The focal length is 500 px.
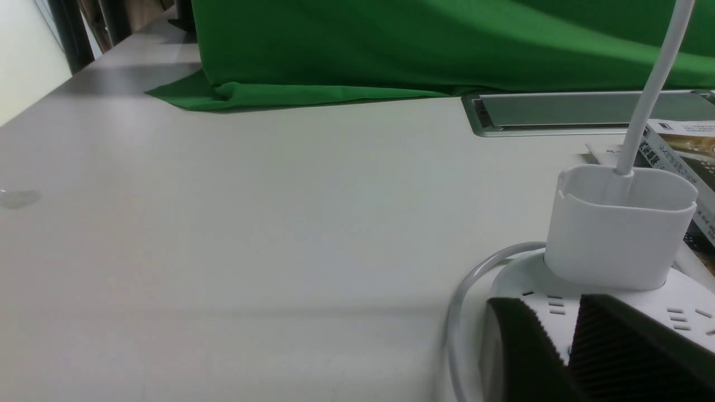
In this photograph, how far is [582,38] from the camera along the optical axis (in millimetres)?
573

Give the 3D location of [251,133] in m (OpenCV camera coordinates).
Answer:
(-0.116, -0.079, 0.538)

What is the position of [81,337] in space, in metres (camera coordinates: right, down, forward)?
(-0.175, 0.082, 0.318)

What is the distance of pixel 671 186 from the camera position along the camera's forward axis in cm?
27.6

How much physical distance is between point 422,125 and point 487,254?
21.0 cm

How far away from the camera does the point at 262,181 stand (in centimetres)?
45.8

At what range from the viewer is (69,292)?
0.353 m

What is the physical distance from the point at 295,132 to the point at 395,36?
0.512 ft

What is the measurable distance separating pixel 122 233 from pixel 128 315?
98mm

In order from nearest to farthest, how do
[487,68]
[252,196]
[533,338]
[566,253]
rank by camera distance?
[533,338] → [566,253] → [252,196] → [487,68]

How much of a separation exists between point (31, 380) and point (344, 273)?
7.76 inches

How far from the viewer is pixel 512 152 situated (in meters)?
0.474

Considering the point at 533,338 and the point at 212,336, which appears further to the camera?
the point at 212,336

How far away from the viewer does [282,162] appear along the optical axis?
1.588 feet

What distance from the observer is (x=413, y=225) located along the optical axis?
15.42 inches

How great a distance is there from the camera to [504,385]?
9.2 centimetres

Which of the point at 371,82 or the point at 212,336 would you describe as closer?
the point at 212,336
